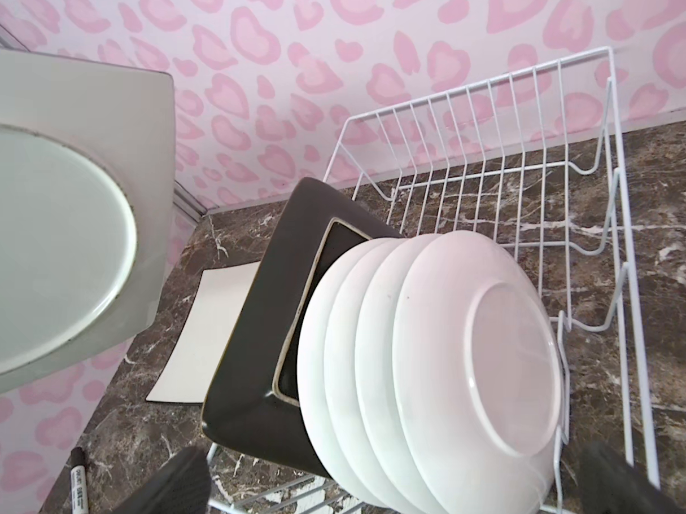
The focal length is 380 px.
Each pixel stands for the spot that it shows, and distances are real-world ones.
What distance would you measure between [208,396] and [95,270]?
0.365 ft

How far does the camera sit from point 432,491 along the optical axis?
21.7 cm

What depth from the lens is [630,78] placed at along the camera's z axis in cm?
40.8

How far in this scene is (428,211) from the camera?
52.4 centimetres

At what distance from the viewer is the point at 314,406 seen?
25.5 cm

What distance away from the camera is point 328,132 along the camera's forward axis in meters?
0.625

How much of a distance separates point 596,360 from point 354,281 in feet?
0.769

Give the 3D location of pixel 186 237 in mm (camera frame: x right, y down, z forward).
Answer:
(-344, -41, 907)

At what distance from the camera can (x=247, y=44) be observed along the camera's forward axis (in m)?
0.544

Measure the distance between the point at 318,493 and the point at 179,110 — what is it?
0.602 meters

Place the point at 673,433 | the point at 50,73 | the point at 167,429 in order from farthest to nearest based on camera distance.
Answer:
1. the point at 167,429
2. the point at 673,433
3. the point at 50,73

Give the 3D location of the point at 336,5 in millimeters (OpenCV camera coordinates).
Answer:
(-5, -288, 463)

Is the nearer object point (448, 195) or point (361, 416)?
point (361, 416)

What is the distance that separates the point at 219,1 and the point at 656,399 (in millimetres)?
630

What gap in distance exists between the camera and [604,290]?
0.343m

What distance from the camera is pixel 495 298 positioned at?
261 mm

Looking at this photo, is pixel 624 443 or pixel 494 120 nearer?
pixel 624 443

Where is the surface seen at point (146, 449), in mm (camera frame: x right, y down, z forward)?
(-267, 250, 570)

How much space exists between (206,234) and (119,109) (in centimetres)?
59.0

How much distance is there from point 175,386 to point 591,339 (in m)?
0.558

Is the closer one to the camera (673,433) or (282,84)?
(673,433)

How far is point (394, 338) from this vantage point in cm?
23.1

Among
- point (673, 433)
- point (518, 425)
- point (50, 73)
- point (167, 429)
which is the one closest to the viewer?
point (50, 73)
